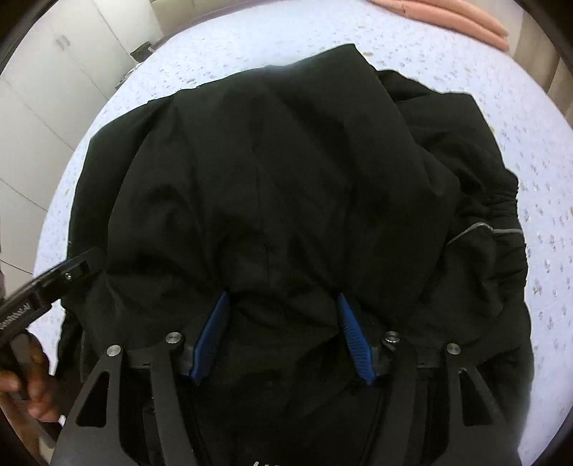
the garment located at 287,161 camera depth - 0.11 m
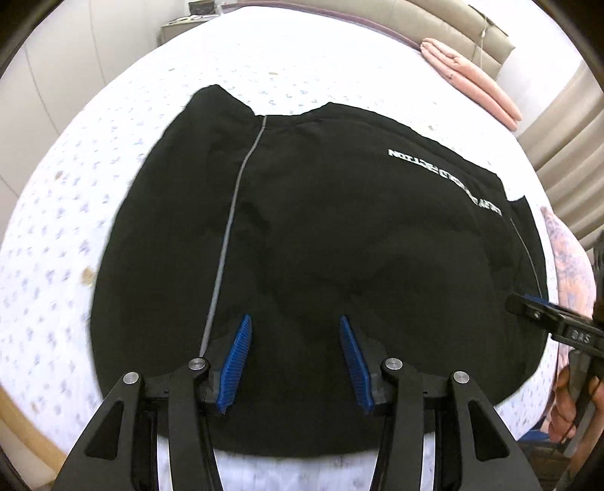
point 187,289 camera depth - 0.15 m
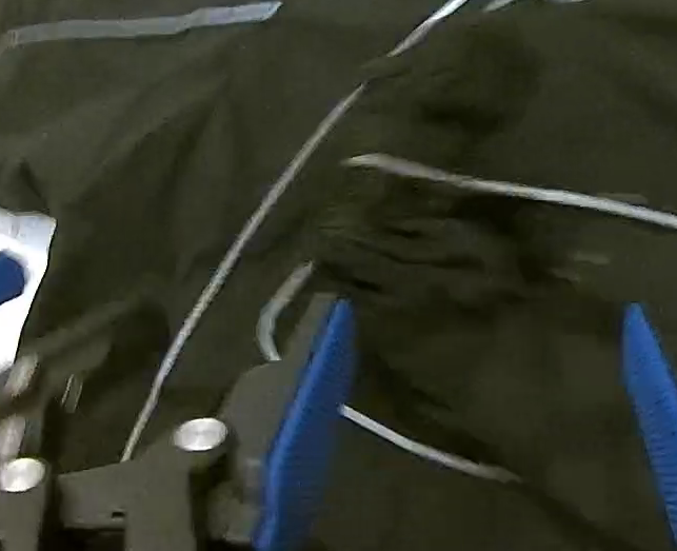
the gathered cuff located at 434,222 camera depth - 0.21 m
